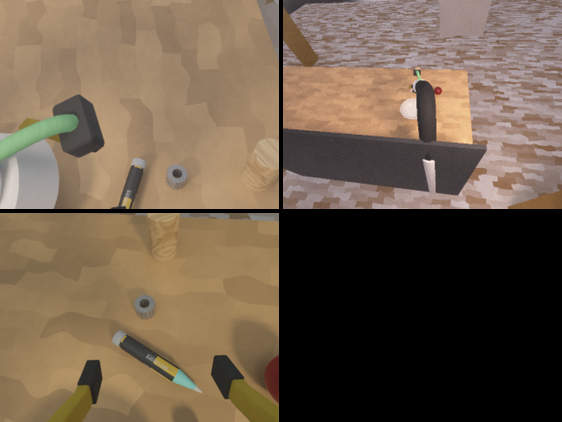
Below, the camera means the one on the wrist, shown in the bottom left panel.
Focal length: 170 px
Q: What distance is there between point column 69, row 246 and the marker located at column 153, row 361?
A: A straight line from point column 69, row 246 to the marker located at column 153, row 361 would be 260 mm long.
Q: is the gear located at column 143, row 303 further away than 90 mm from cam
A: yep
Q: How far is the marker located at column 153, row 361 from where the picture was taken?
A: Looking through the camera, the marker located at column 153, row 361 is about 191 mm away.
